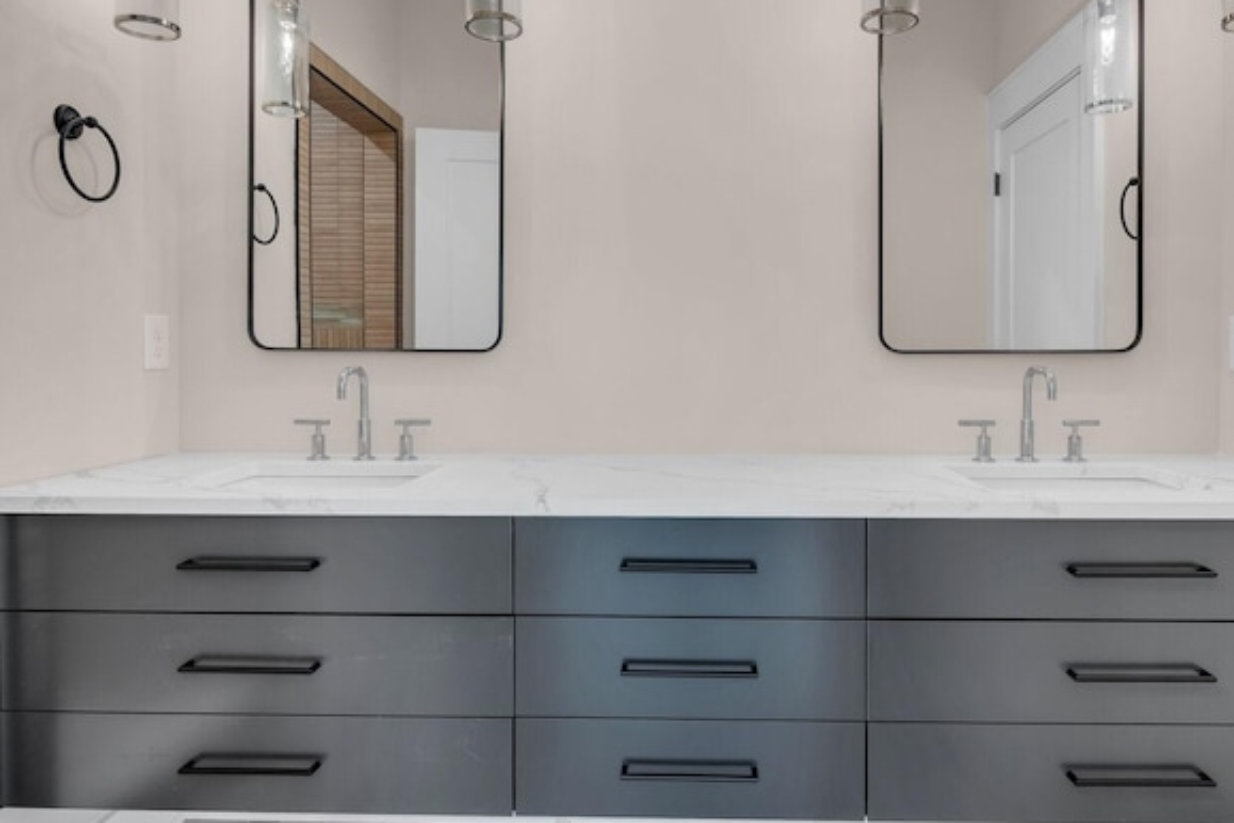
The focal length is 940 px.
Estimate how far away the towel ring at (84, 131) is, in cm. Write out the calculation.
Opposite edges: (77, 108), (91, 205)
Actual size: about 19.2 cm
Apparent size = sqrt((91 - 77)^2 + (205 - 108)^2) = 98 px
Distance = focal length * actual size / apparent size = 940 * 19.2 / 98 = 184.2 cm
